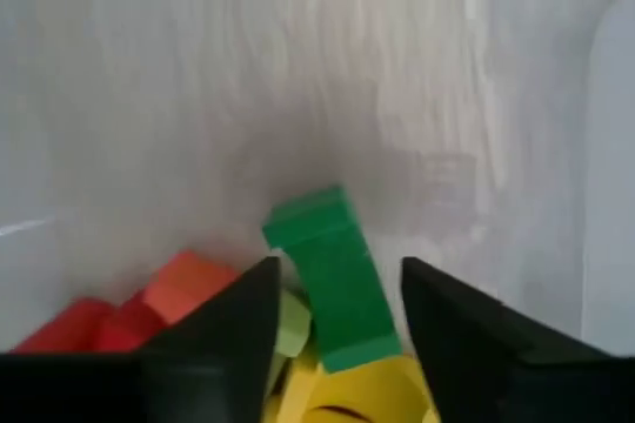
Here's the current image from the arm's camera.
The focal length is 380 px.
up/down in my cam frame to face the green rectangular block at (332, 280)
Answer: down
